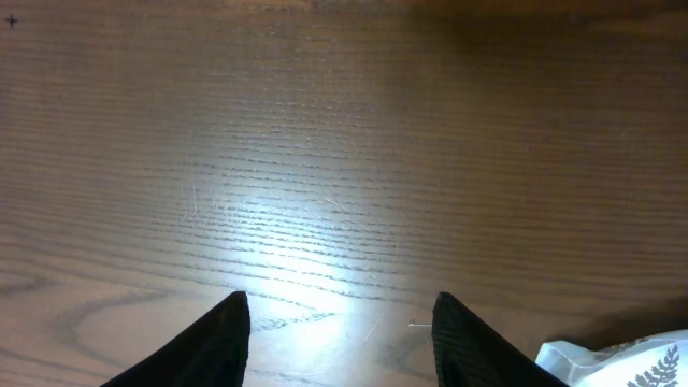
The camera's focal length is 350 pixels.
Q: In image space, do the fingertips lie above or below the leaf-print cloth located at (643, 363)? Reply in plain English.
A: The fingertips appear above the leaf-print cloth located at (643, 363) in the frame.
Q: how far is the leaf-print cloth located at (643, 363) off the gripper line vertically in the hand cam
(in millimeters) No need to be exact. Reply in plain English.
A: In the end effector frame, the vertical misalignment between the approach axis and the leaf-print cloth is 106 millimeters down.
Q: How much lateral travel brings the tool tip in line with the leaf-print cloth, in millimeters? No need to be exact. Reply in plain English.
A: The side-to-side move that centers the gripper on the leaf-print cloth is 178 millimeters to the right.
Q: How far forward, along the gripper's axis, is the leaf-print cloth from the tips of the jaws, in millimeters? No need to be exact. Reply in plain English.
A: Only counting the approach direction, the leaf-print cloth is forward of the fingertip plane by 73 millimeters.
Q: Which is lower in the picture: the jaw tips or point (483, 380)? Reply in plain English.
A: Point (483, 380) is lower in the picture.
